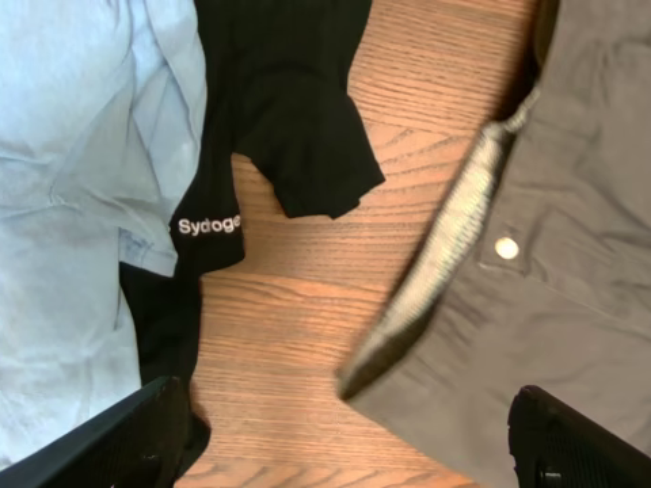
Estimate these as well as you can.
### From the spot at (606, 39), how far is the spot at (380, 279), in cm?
Roughly 25.0cm.

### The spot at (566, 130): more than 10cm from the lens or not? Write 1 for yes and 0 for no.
1

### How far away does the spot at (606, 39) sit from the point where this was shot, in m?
Roughly 0.317m.

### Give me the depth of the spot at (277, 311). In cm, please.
Roughly 34.0cm.

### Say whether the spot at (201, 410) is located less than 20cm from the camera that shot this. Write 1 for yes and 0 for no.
0

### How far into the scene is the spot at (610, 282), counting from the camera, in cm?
Roughly 35.3cm.

